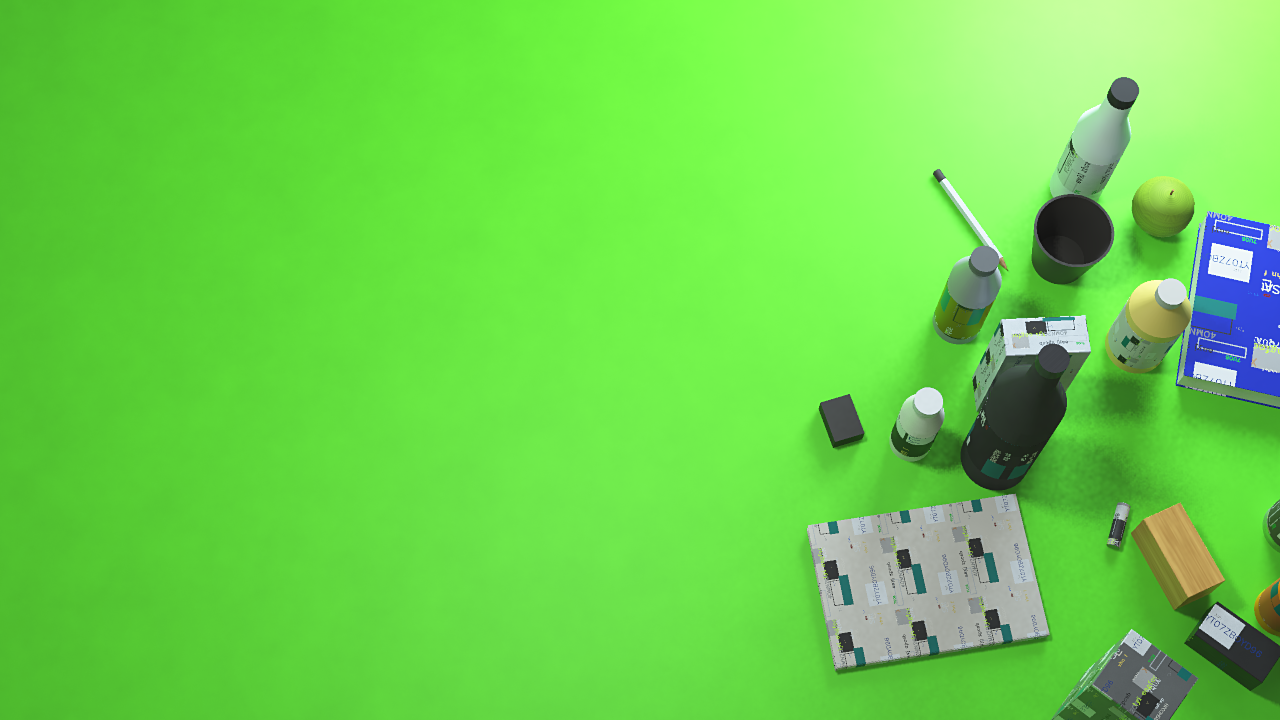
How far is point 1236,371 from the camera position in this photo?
214.1 cm

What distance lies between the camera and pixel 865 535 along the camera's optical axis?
2.09 m

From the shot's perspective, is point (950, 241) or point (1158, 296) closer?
point (1158, 296)

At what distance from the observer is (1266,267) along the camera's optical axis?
2.19 metres

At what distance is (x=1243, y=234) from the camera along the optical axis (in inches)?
86.69

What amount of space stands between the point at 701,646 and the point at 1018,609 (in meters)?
0.34

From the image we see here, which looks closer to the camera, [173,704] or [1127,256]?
[173,704]

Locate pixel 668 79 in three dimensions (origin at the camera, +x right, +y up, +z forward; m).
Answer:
(0.034, 0.332, 2.299)

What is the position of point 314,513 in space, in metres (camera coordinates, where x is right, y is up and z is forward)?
(-0.351, -0.166, 2.098)

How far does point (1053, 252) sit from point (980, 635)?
0.46 meters

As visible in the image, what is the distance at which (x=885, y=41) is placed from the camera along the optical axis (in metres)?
2.32

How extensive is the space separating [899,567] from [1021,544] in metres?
0.14

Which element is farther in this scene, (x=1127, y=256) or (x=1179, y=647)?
(x=1127, y=256)

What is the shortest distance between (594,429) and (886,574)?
1.162ft

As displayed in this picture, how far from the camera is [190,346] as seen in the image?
216.6 cm

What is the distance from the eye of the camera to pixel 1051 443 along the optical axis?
2.14 metres

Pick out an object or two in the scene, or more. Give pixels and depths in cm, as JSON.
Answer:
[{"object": "battery", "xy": [1118, 525], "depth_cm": 209.4}, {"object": "bottle", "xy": [1016, 421], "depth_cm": 194.0}]

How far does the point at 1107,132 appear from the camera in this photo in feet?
6.87
